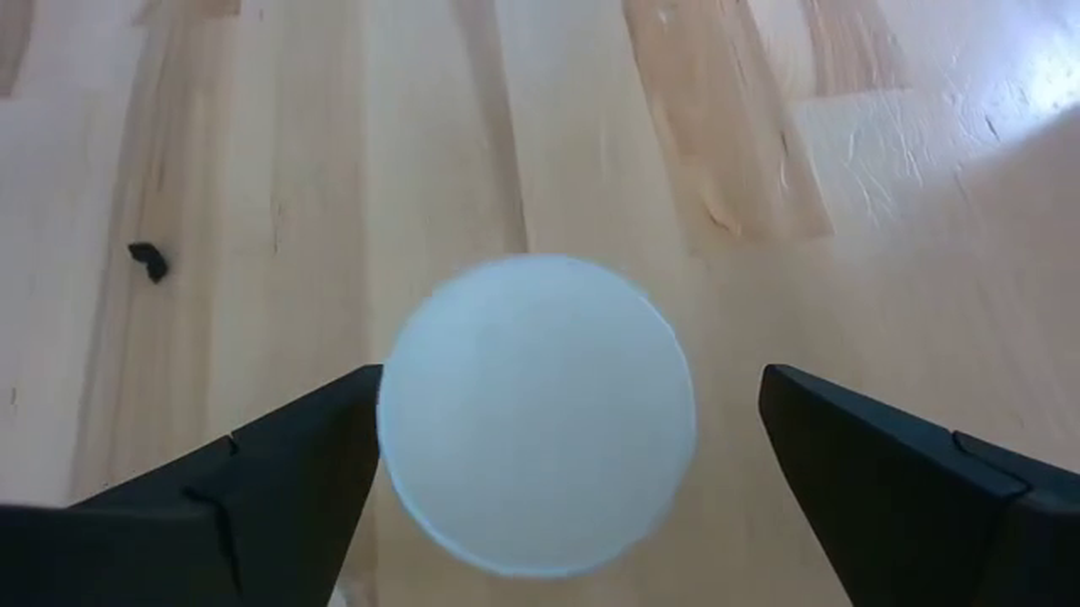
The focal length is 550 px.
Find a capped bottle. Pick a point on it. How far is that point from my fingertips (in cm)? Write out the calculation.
Where the fingertips would meet: at (589, 396), depth ≈ 10.9 cm
Capped bottle: at (535, 413), depth ≈ 8.0 cm
Forward = object depth − fingertip depth = 8.0 − 10.9 = -2.9 cm
Right of the fingertips ≈ -1.1 cm
Down from the fingertips ≈ -0.2 cm
Distance = √(forward² + right² + down²) = √((-2.9)² + (-1.1)² + (-0.2)²) = 3.1 cm
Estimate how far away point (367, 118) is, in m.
0.180
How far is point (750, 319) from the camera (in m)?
0.153
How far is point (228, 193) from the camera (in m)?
0.170
